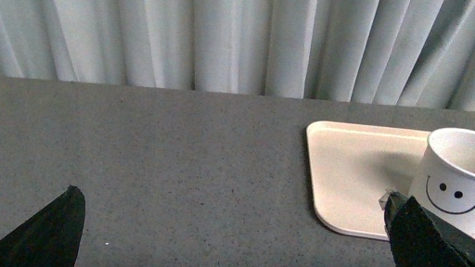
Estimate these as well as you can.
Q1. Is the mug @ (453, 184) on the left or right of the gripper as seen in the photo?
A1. right

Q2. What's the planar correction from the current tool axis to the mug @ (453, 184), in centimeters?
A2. 23.7 right, then 15.9 down

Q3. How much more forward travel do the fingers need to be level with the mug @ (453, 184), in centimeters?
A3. 19.9

